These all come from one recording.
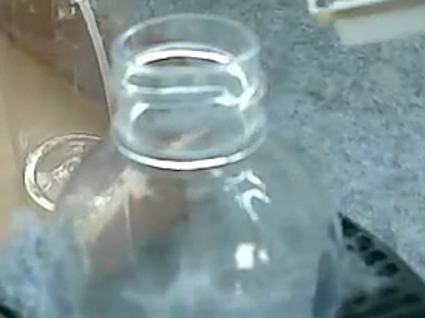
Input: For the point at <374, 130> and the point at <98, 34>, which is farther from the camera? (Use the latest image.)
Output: The point at <374, 130>.
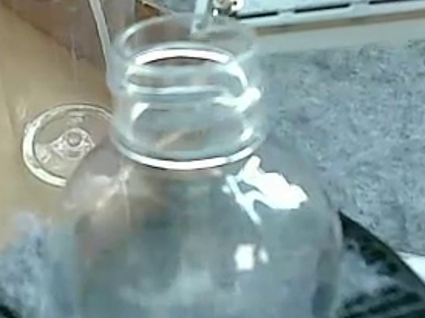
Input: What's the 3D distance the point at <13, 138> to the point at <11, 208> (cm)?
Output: 2.7 centimetres.
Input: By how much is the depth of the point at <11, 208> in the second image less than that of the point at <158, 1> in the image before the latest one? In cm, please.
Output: 9.4 centimetres.
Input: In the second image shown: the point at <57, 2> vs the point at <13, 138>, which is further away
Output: The point at <13, 138>.
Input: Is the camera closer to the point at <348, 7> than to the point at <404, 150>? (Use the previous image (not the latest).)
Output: Yes.
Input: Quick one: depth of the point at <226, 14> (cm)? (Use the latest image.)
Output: 10.9 centimetres.
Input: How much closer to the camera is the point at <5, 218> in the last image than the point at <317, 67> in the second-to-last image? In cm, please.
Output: 7.8 centimetres.
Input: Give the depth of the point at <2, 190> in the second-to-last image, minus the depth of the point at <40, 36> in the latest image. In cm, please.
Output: 5.6 centimetres.
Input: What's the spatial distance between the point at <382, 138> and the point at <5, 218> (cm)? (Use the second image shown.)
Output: 13.6 centimetres.
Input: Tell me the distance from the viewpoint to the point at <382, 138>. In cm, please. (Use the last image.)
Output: 26.1 centimetres.
